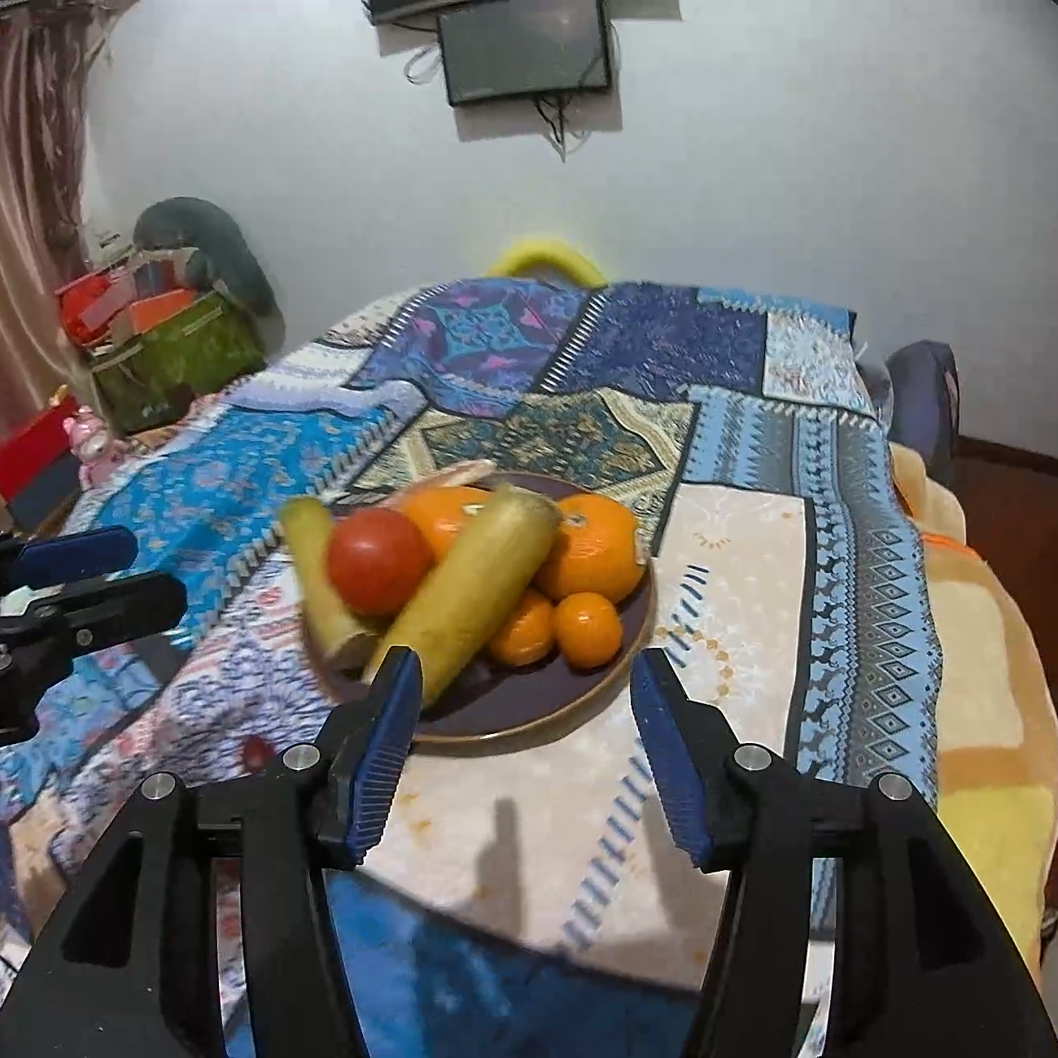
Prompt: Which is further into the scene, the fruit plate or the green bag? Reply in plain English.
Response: The green bag is more distant.

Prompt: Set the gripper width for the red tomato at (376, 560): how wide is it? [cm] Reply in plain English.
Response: Approximately 4.6cm.

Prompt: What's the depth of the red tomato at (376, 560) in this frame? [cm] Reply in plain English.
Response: The camera is 20.7cm from the red tomato at (376, 560).

